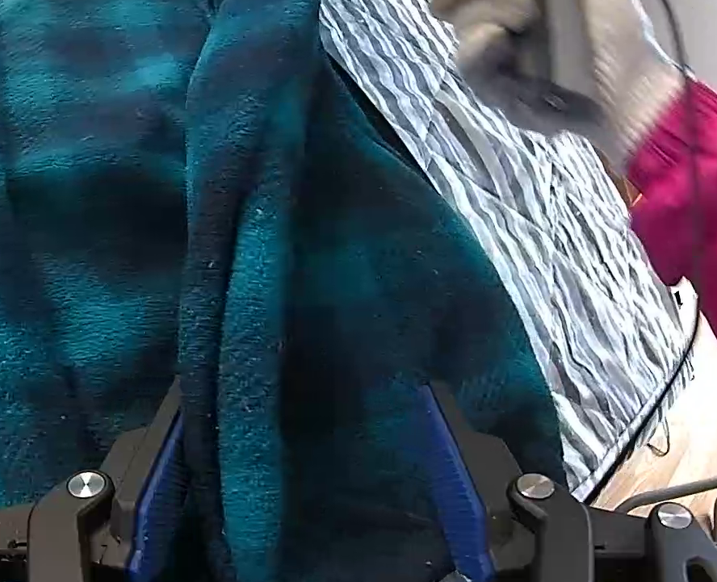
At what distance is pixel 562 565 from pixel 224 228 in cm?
10.5

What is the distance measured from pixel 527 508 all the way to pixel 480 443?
0.069 feet

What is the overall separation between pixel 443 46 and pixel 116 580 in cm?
42.4

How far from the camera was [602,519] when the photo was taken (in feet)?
0.248

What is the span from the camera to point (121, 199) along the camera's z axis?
0.136 m

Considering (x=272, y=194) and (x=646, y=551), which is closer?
(x=646, y=551)

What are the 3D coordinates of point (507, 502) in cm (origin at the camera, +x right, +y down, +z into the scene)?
(2.7, 3.7, 7.9)

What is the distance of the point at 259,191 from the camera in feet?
0.418

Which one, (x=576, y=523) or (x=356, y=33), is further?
(x=356, y=33)

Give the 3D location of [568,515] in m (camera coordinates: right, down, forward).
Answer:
(0.037, 0.038, 0.073)

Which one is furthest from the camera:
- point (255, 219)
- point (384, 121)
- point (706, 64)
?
point (706, 64)

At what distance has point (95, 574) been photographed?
2.30 inches

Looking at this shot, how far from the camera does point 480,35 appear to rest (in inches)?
6.60

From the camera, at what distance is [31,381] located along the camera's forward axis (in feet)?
0.327

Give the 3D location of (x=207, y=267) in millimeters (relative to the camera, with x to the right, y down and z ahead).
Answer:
(-37, -6, 119)

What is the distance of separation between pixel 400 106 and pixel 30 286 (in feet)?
0.850

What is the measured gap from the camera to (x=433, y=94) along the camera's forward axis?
336 millimetres

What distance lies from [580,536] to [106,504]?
0.258ft

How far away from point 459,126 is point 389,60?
6.8cm

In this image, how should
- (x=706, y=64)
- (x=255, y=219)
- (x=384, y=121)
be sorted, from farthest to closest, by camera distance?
1. (x=706, y=64)
2. (x=384, y=121)
3. (x=255, y=219)

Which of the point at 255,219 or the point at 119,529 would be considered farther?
the point at 255,219

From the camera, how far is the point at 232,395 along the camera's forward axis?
10.9cm

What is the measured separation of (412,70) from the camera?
33.6 centimetres
